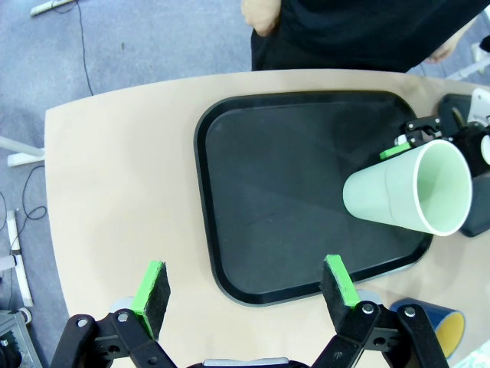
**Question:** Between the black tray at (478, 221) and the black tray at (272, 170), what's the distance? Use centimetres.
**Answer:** 42.6

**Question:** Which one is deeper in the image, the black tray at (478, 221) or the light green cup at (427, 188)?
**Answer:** black tray

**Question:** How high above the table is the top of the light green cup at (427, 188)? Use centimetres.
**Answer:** 16.6

